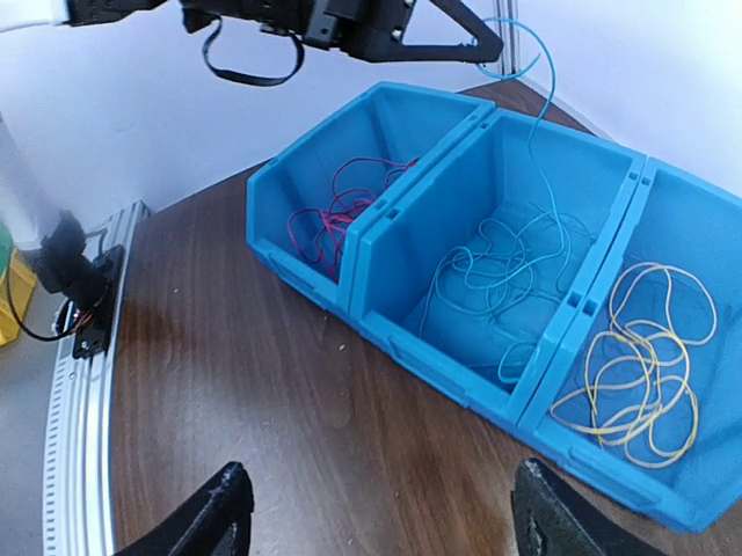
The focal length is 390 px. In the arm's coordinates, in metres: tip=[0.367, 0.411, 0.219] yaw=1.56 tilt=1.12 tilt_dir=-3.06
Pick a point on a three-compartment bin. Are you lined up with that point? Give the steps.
Three-compartment bin: at (482, 202)
Spot straight below the gripper: (437, 526)
Offset right in the image ≈ 0.075 m
Offset up in the image ≈ 0.285 m
Image right, in the arm's axes = (cos(yaw), sin(yaw)) = (cos(1.56), sin(1.56)) = (0.011, 1.000)
Image up, in the arm's axes = (-sin(yaw), cos(yaw)) = (-1.000, 0.011)
Move = offset right × image right + offset up × image up = 0.075 × (0.011, 1.000) + 0.285 × (-1.000, 0.011) = (-0.284, 0.078) m
New position = tip + move = (0.367, 0.411) + (-0.284, 0.078) = (0.083, 0.489) m
Distance to move = √((-0.284)² + 0.078²) = 0.295 m
Lined up (within 0.02 m)? 0.295 ≥ 0.02, so no
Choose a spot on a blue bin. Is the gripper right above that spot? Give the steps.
Blue bin: at (684, 222)
Spot straight below the gripper: (437, 526)
Offset right in the image ≈ 0.245 m
Offset up in the image ≈ 0.188 m
Image right, in the arm's axes = (cos(yaw), sin(yaw)) = (cos(1.56), sin(1.56)) = (0.011, 1.000)
Image up, in the arm's axes = (-sin(yaw), cos(yaw)) = (-1.000, 0.011)
Move = offset right × image right + offset up × image up = 0.245 × (0.011, 1.000) + 0.188 × (-1.000, 0.011) = (-0.185, 0.247) m
New position = tip + move = (0.367, 0.411) + (-0.185, 0.247) = (0.182, 0.658) m
Distance to move = √((-0.185)² + 0.247²) = 0.309 m
Lined up (within 0.02 m)? 0.309 ≥ 0.02, so no
